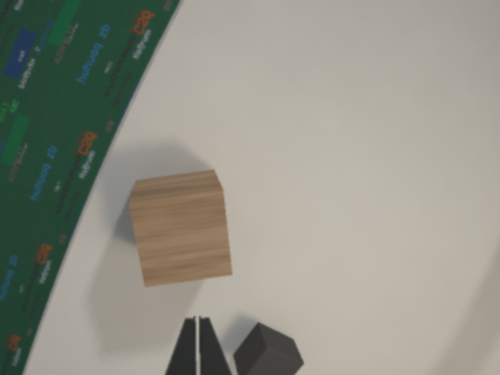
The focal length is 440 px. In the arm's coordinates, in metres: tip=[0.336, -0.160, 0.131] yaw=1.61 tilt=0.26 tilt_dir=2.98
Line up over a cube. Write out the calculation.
Cube: at (180, 227)
Where the gripper would land: (187, 237)
Error right in the picture ~ -0.004 m
Error up in the picture ~ 0.005 m
Picture right, in the arm's axes = (cos(yaw), sin(yaw)) = (cos(1.61), sin(1.61)) = (-0.039, 0.999)
Picture up, in the arm's axes = (-sin(yaw), cos(yaw)) = (-0.999, -0.039)
Move = error right * picture right + error up * picture up = -0.004 * (-0.039, 0.999) + 0.005 * (-0.999, -0.039) = (-0.005, -0.004) m
Target = tip + move = (0.336, -0.160) + (-0.005, -0.004) = (0.331, -0.164) m
Distance to move = sqrt((-0.005)**2 + (-0.004)**2) = 0.006 m
Lined up before the move (within 0.02 m)? 0.006 < 0.02, so yes
